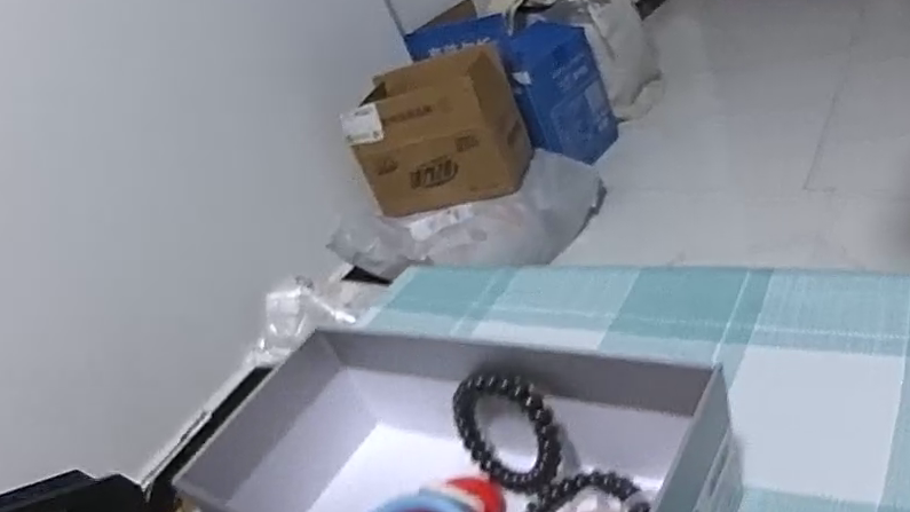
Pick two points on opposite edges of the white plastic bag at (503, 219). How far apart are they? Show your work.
Physical size ≈ 45.7 cm
Edges: (362, 268), (602, 186)
Apparent size = sqrt((602 - 362)^2 + (268 - 186)^2) = 254 px
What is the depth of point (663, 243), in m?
1.135
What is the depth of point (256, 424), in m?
0.280
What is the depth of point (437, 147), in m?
1.144
